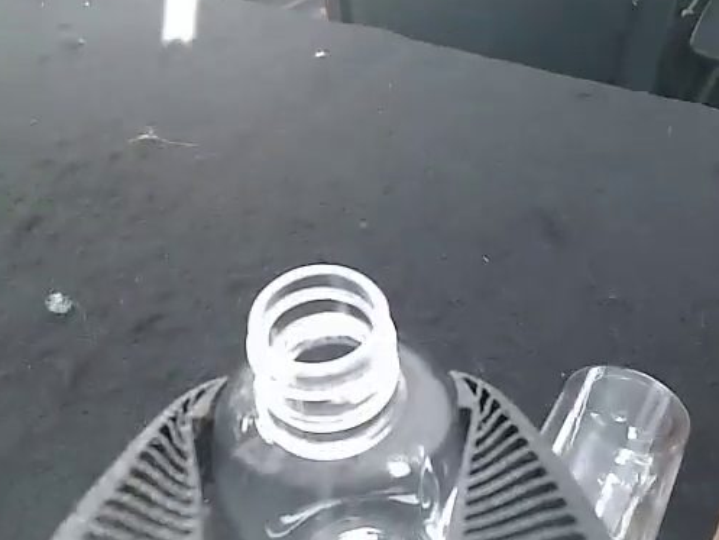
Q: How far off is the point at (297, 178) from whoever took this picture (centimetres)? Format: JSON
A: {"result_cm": 34}
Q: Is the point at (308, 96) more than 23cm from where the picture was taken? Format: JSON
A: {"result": true}
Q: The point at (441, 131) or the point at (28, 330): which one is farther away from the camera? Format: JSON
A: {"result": "point at (441, 131)"}
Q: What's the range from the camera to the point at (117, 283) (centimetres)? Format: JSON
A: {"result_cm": 30}
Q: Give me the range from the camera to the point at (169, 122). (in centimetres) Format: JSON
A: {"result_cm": 39}
